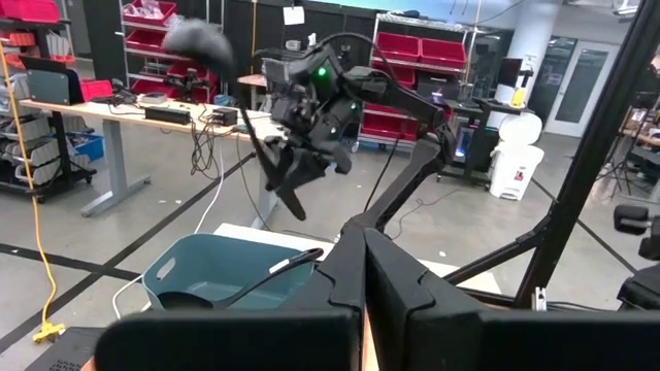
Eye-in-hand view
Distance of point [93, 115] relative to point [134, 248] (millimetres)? 883 mm.
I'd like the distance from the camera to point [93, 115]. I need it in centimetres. 207.1 cm.
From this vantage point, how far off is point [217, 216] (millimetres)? 2675 mm.
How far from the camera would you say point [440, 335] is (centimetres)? 4.6 cm.
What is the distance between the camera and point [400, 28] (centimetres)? 444.7 cm.
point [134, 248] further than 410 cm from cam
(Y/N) N.
